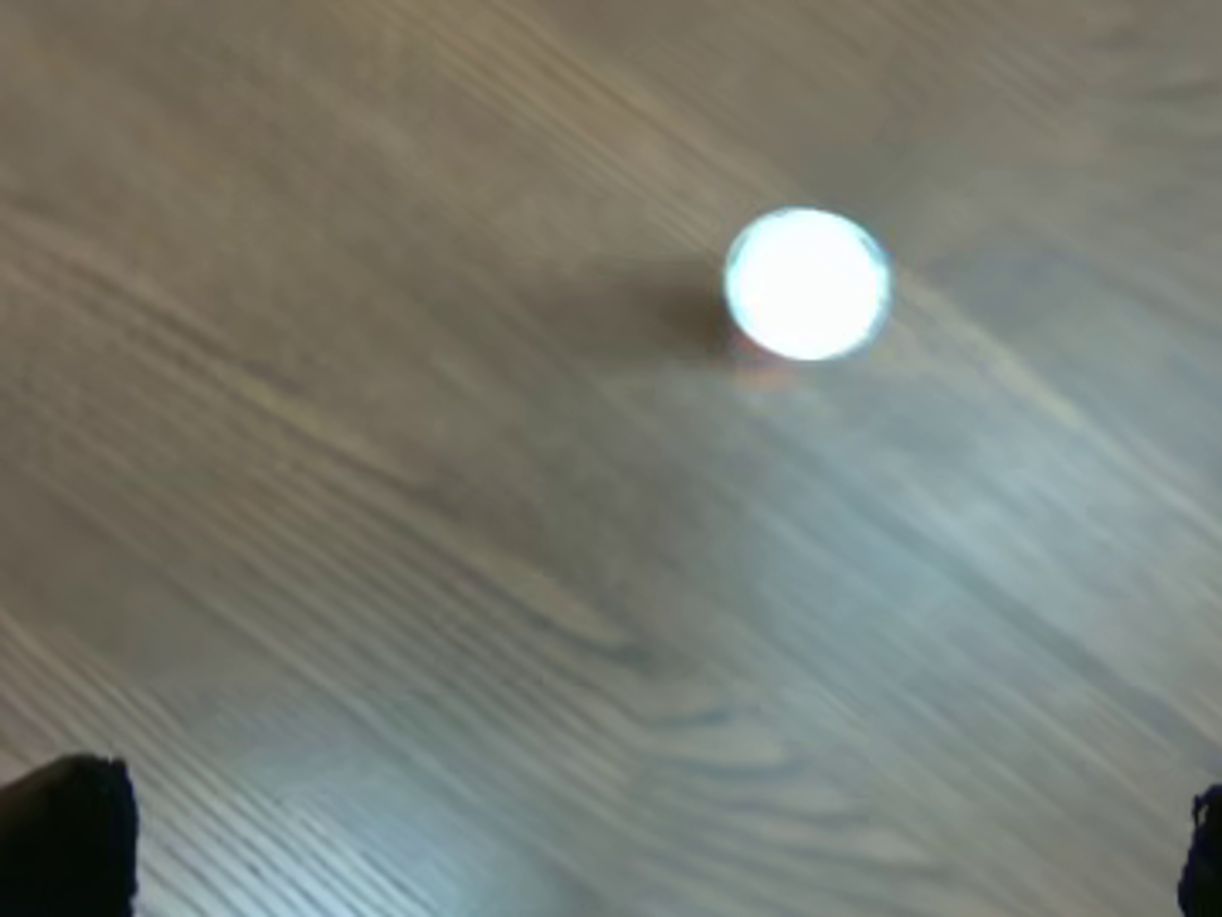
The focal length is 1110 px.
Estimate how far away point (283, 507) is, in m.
0.392
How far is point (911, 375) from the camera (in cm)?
39.0
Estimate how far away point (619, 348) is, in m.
0.392
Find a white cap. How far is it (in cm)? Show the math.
Position in the image: (806, 259)
Opposite edges: (728, 283), (891, 283)
Size in pixels = 891 - 728 = 163 px
Actual size ≈ 3.8 cm
Distance = focal length * actual size / size in pixels = 1110 * 3.8 / 163 = 25.9 cm
